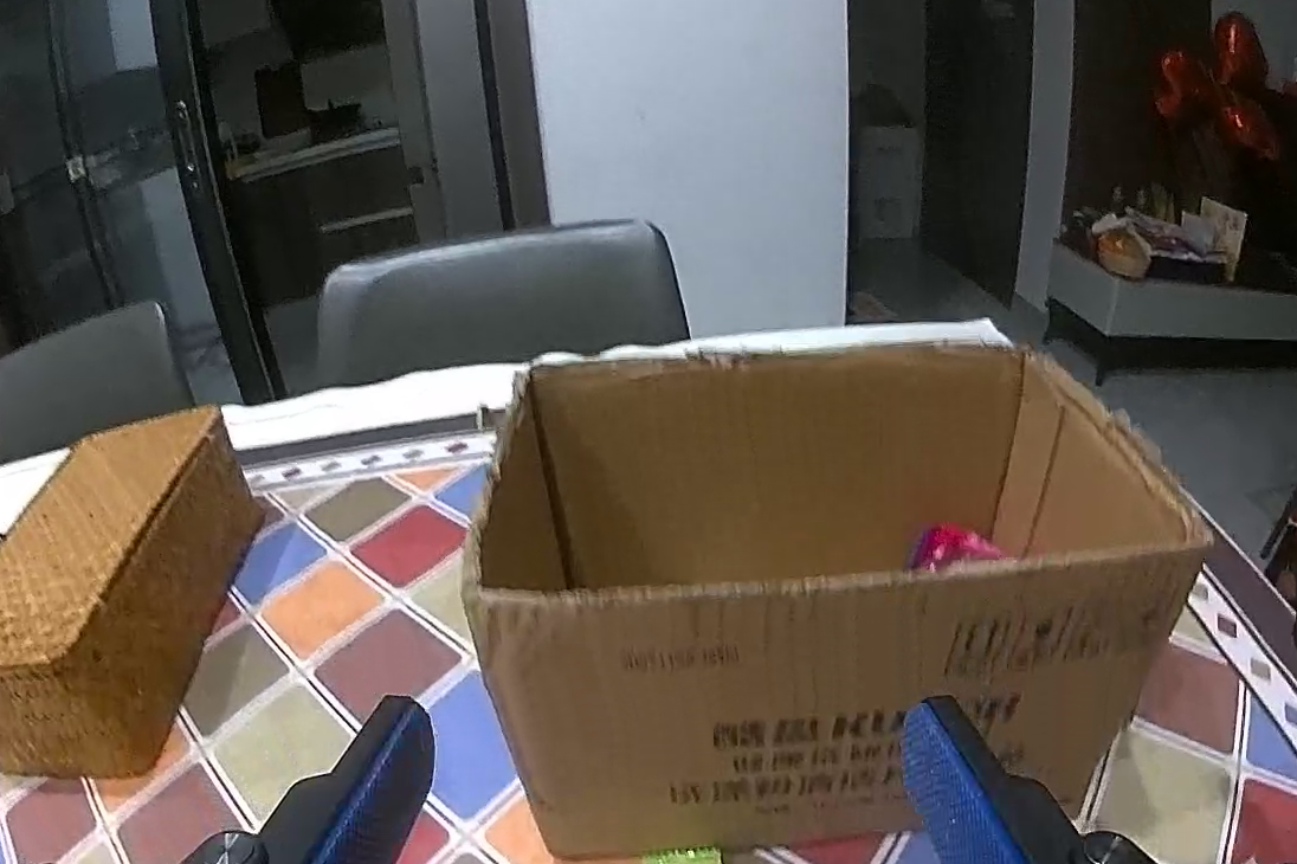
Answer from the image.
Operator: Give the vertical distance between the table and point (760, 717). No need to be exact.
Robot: 99 mm
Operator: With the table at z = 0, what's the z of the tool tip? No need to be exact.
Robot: 172 mm
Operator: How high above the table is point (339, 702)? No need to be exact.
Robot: 0 mm
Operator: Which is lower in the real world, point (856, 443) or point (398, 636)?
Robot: Point (398, 636)
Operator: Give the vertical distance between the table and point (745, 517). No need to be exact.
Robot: 67 mm
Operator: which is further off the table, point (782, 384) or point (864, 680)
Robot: Point (782, 384)
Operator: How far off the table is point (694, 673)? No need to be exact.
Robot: 122 mm
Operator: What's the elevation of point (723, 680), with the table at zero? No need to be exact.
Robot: 118 mm
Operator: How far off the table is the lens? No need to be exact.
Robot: 277 mm
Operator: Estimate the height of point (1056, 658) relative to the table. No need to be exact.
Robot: 111 mm
